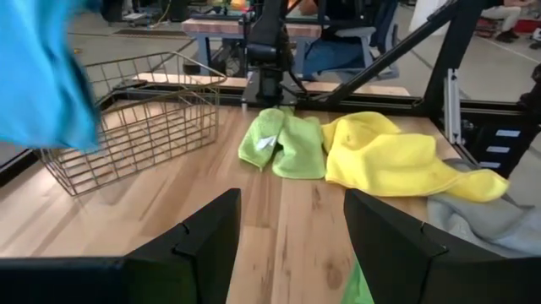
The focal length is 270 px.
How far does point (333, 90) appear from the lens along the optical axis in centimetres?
61.3

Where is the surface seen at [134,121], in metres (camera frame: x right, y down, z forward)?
(-0.288, -0.069, 0.569)

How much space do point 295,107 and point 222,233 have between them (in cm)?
56.8

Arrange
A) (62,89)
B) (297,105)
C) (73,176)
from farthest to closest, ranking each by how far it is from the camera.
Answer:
(297,105) → (73,176) → (62,89)

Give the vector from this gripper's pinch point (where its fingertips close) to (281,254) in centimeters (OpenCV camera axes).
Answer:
(0.1, 9.8, 20.9)

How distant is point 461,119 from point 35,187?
802mm

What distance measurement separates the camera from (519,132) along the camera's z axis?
0.585 meters

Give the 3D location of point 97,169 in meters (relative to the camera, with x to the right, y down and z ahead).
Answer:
(-0.284, 0.024, 0.441)

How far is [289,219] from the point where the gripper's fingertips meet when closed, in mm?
264

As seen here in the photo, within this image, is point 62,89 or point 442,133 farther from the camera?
point 442,133

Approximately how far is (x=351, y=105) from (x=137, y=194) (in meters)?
0.463

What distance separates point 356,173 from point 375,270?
13.29 inches

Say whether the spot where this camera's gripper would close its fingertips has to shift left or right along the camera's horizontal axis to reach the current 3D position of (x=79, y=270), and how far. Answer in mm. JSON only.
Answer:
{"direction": "left", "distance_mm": 34}

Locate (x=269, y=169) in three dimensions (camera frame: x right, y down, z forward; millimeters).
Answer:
(-5, 25, 451)

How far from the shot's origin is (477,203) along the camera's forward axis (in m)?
0.354

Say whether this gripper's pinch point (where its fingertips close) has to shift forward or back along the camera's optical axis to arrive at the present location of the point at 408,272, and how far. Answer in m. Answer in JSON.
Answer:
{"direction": "back", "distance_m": 0.043}

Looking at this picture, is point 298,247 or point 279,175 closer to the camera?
point 298,247

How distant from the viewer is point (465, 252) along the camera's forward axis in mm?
60

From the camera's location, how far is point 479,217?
1.086ft

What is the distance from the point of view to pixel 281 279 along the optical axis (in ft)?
0.961

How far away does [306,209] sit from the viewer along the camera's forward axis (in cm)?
37.9

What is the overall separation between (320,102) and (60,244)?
0.516 m

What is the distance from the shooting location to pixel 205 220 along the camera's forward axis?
76 millimetres

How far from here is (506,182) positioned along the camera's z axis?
1.131ft

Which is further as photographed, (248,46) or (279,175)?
(248,46)

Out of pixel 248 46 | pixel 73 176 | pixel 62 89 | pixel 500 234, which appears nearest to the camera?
pixel 62 89
